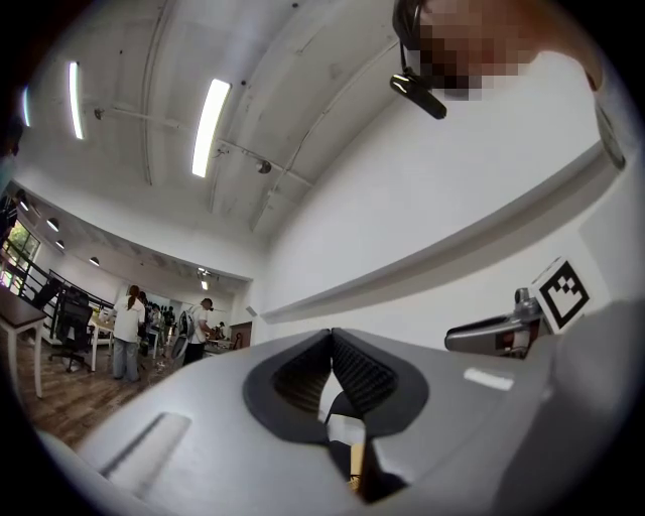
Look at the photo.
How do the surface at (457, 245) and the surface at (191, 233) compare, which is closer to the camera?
The surface at (457, 245)
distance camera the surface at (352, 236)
107.1 cm
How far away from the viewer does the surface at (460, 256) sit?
59.9 cm
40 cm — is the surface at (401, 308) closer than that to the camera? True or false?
False
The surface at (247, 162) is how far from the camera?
184.0 cm
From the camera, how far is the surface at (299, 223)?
200.2 cm
